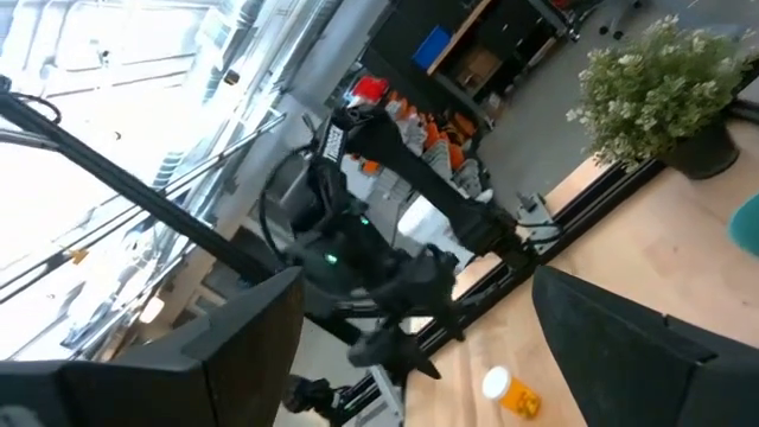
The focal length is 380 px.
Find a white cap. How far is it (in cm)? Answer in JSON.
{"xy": [496, 381], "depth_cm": 50.2}
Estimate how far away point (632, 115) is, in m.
0.439
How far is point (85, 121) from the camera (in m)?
3.184
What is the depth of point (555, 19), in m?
3.800
